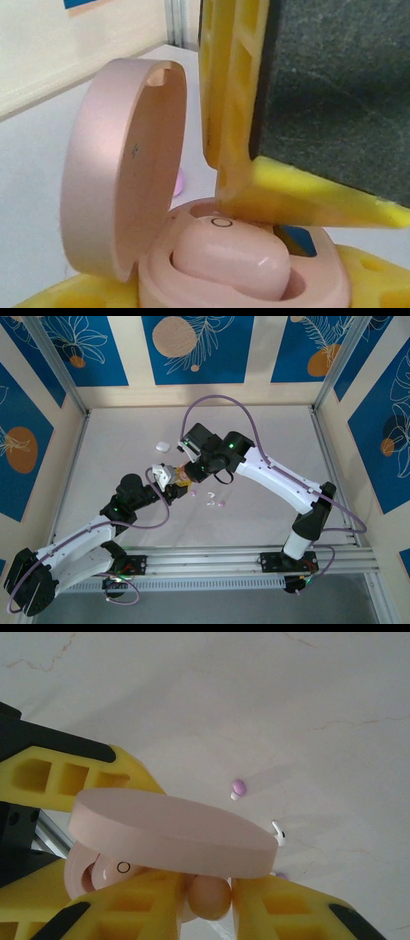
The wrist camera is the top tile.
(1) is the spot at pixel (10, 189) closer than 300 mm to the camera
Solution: no
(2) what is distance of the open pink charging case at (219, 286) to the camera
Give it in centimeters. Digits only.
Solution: 6.3
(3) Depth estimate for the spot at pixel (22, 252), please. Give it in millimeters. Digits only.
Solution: 409
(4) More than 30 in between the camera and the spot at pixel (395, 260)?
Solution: no
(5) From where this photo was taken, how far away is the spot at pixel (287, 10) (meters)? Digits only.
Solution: 0.043
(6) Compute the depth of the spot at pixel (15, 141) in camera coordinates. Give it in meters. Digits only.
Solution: 0.570
